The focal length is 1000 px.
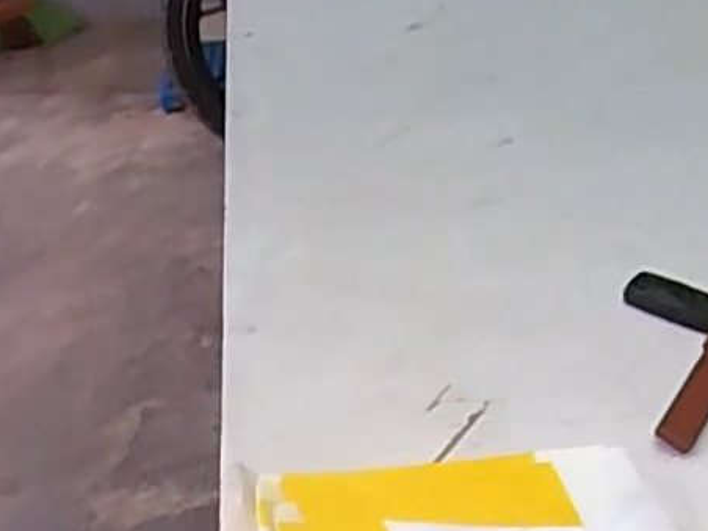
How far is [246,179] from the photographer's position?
3.056ft

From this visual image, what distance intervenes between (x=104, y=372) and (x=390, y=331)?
4.400 feet

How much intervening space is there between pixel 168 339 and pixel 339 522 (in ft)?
4.709

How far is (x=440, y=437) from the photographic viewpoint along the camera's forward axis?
566 millimetres

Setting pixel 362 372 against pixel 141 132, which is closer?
pixel 362 372

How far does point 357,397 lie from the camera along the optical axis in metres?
0.603

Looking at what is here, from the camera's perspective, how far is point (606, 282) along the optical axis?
649mm

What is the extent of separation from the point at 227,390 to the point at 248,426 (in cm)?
3.9

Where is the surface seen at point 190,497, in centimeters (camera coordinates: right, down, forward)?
(-24.6, 34.9, 150.5)

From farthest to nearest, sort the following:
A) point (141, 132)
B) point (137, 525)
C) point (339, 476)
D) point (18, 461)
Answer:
1. point (141, 132)
2. point (18, 461)
3. point (137, 525)
4. point (339, 476)

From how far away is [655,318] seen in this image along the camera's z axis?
23.76 inches

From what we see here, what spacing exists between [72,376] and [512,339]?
4.767 ft

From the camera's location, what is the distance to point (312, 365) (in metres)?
0.642

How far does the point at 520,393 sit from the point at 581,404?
37 millimetres

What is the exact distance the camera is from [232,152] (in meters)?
0.957

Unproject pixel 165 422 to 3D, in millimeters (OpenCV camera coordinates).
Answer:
(-316, 264, 1692)

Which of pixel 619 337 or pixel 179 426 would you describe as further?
pixel 179 426

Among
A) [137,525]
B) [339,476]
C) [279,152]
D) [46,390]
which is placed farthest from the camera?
[46,390]

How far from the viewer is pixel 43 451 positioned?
1.661 metres

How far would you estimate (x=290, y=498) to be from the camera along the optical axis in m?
0.478

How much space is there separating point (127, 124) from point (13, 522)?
4.862ft

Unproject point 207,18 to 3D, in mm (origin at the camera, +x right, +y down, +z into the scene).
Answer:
(-362, -613, 2570)

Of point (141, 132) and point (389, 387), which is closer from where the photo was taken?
point (389, 387)
